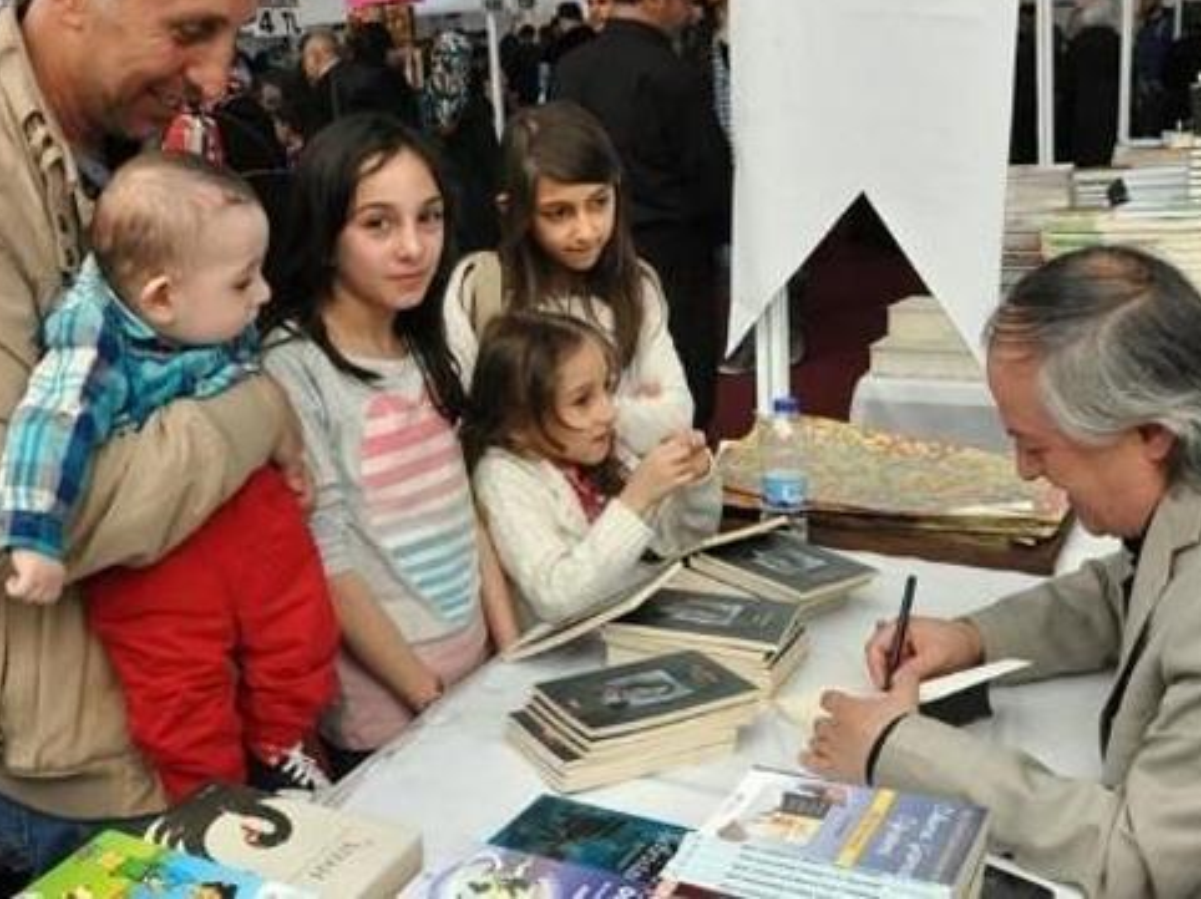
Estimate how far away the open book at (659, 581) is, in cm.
179.9
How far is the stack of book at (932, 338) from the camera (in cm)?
322.7
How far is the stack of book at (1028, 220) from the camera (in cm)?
355.5
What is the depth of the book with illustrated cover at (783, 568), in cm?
195.7
